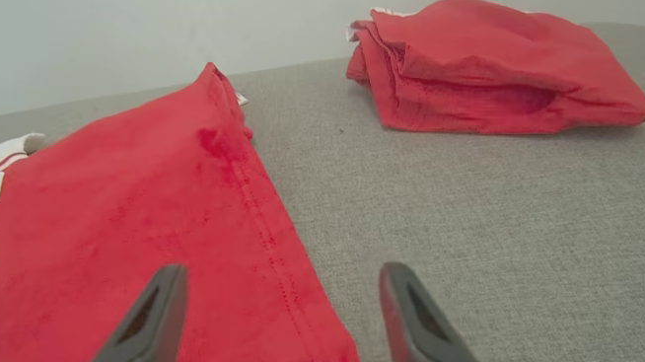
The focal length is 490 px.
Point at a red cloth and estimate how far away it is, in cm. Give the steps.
Location: (482, 68)
Edges: (351, 61), (625, 71)
Apparent span = √((625 - 351)² + (71 - 61)²) = 274 px
Physical span ≈ 15.7 cm
Depth = focal length · physical span / apparent span = 490 · 15.7 / 274 = 28.1 cm
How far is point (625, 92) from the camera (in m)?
0.252
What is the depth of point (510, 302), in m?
0.188
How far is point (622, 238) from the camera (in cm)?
20.6
